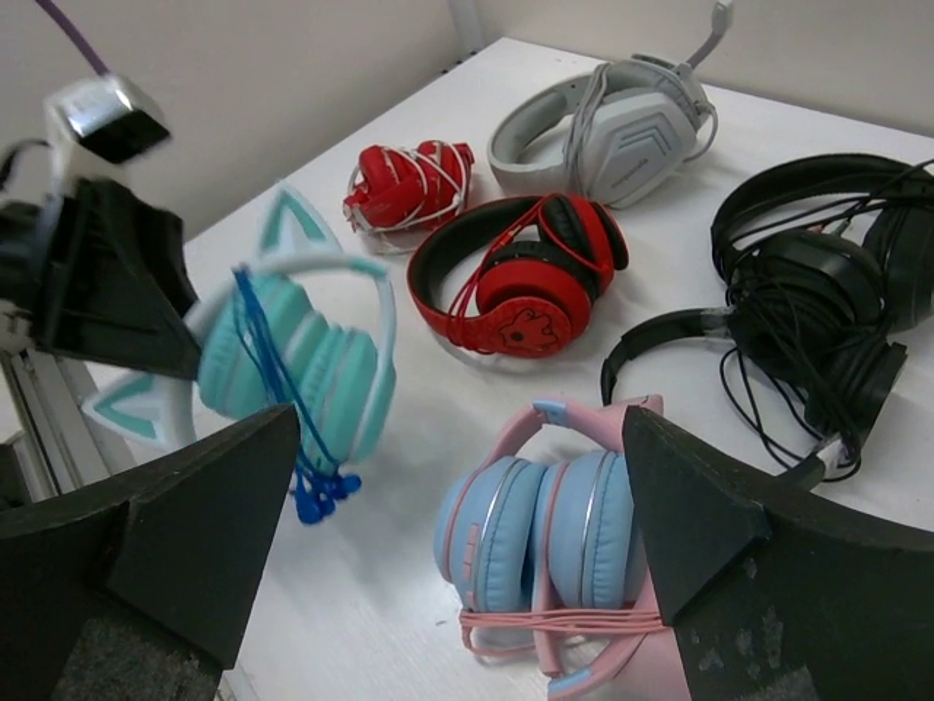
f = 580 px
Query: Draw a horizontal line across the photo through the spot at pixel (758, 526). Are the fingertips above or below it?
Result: above
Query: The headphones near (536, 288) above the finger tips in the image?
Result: yes
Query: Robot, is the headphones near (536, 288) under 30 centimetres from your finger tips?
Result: yes
